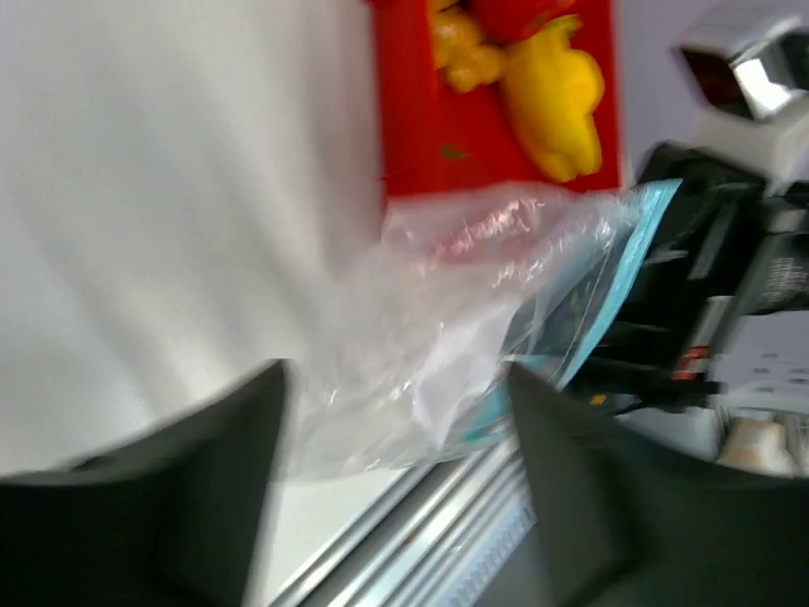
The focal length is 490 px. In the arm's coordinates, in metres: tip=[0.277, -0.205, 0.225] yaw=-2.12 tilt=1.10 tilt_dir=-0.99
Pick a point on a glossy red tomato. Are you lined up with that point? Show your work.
Glossy red tomato: at (507, 19)
Going straight down, the gripper lands at: (184, 352)
Offset right in the picture ≈ 0.225 m
Offset up in the picture ≈ 0.285 m
Picture right, in the arm's axes = (cos(yaw), sin(yaw)) = (cos(-2.12), sin(-2.12)) = (-0.522, -0.853)
Picture up, in the arm's axes = (-sin(yaw), cos(yaw)) = (0.853, -0.522)
Move = offset right × picture right + offset up × picture up = 0.225 × (-0.522, -0.853) + 0.285 × (0.853, -0.522) = (0.126, -0.341) m
Goal = tip + move = (0.277, -0.205) + (0.126, -0.341) = (0.403, -0.546) m
Length of the move = √(0.126² + (-0.341)²) = 0.364 m
Lined up (within 0.02 m)? 0.364 ≥ 0.02, so no
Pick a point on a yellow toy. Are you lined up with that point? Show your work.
Yellow toy: at (551, 82)
Going straight down, the gripper lands at: (184, 352)
Offset right in the picture ≈ 0.296 m
Offset up in the picture ≈ 0.256 m
Picture right, in the arm's axes = (cos(yaw), sin(yaw)) = (cos(-2.12), sin(-2.12)) = (-0.522, -0.853)
Picture up, in the arm's axes = (-sin(yaw), cos(yaw)) = (0.853, -0.522)
Move = offset right × picture right + offset up × picture up = 0.296 × (-0.522, -0.853) + 0.256 × (0.853, -0.522) = (0.064, -0.386) m
Goal = tip + move = (0.277, -0.205) + (0.064, -0.386) = (0.341, -0.591) m
Length of the move = √(0.064² + (-0.386)²) = 0.391 m
Lined up (within 0.02 m)? 0.391 ≥ 0.02, so no
